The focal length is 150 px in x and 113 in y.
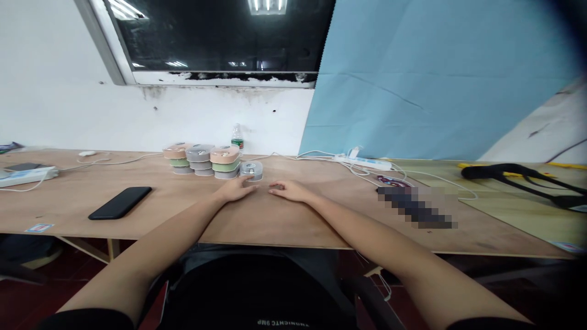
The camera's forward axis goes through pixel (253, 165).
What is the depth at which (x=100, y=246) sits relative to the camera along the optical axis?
572 mm

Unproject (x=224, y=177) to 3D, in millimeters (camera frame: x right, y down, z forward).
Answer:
(-114, 64, 566)

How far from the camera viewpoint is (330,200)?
0.360 metres

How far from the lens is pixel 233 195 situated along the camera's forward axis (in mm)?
391

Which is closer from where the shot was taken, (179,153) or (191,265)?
(191,265)

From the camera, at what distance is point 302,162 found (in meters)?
0.728

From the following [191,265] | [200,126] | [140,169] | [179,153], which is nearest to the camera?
[191,265]

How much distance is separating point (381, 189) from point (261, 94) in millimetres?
678

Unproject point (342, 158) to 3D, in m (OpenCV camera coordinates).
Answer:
(0.460, -0.046, 0.747)

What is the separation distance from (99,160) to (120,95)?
1.376 feet

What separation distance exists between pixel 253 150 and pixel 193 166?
1.144 feet

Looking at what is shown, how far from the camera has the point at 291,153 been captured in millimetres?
804

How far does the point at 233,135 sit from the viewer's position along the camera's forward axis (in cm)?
72.5

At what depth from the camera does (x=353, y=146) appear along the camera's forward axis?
0.766m

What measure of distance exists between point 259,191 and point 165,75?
0.778 meters

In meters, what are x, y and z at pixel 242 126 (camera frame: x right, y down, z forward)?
(-0.057, -0.255, 0.725)

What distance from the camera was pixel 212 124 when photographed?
2.400 feet

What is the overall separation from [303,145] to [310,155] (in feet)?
0.260

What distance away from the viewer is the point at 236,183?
0.419 m

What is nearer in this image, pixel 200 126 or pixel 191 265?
pixel 191 265

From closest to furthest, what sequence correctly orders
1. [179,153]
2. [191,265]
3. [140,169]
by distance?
[191,265] → [179,153] → [140,169]

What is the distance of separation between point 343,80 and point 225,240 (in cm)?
84.8
